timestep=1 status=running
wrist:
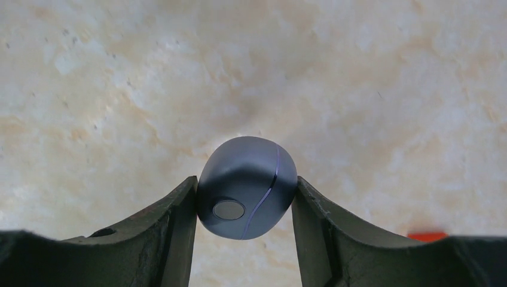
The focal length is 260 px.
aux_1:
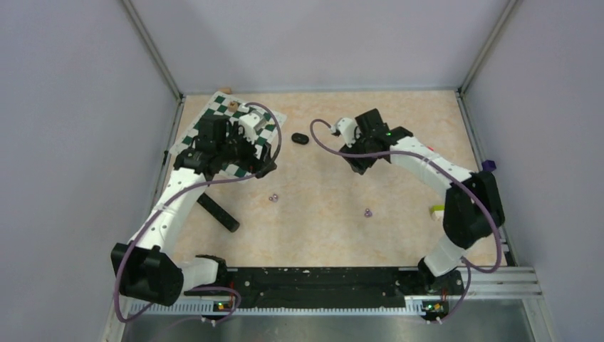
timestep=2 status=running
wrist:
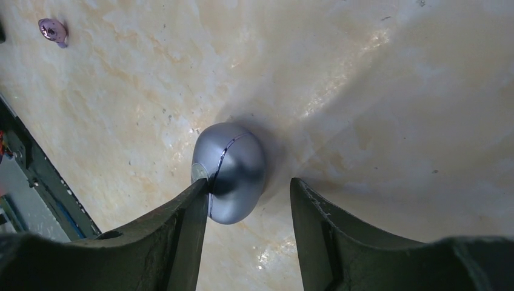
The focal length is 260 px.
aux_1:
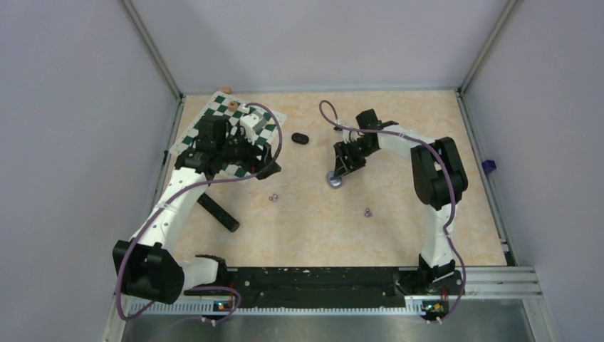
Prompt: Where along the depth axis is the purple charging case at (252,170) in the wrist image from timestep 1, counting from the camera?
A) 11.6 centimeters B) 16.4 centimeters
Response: A

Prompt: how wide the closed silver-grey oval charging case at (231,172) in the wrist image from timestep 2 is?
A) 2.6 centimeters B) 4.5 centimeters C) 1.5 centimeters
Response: B

